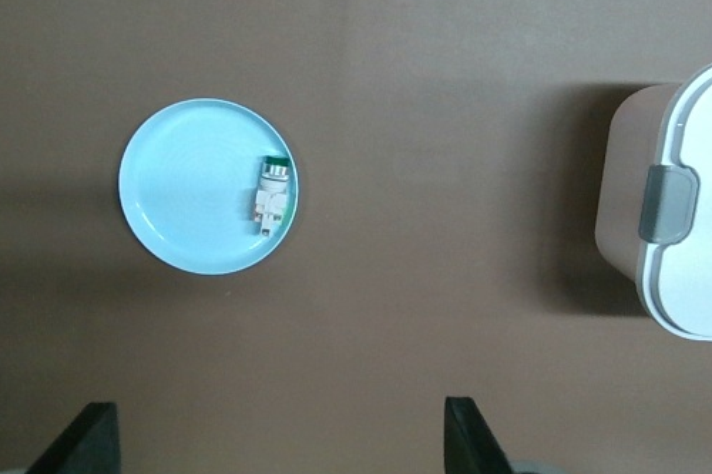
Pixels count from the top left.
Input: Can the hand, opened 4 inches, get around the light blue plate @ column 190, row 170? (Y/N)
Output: N
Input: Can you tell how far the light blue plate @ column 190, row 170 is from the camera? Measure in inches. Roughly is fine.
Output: 23 inches
